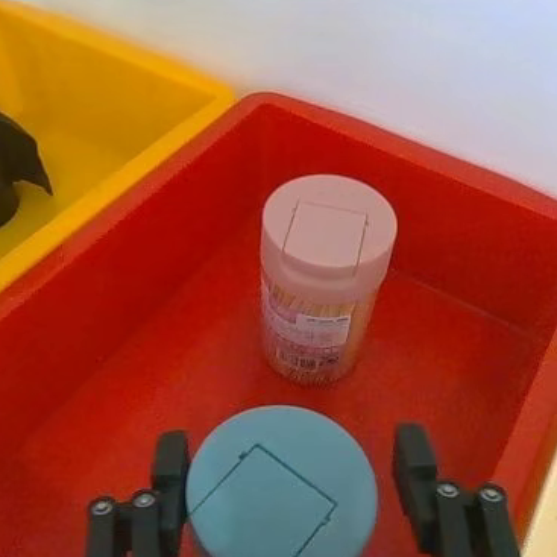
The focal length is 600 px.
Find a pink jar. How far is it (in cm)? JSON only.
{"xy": [327, 272], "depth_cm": 20.6}
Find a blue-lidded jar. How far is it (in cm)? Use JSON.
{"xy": [273, 516], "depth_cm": 15.3}
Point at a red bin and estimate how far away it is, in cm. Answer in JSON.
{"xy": [471, 219], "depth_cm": 26.4}
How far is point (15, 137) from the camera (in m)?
0.298
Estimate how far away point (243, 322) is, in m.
0.286
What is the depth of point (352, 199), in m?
0.222
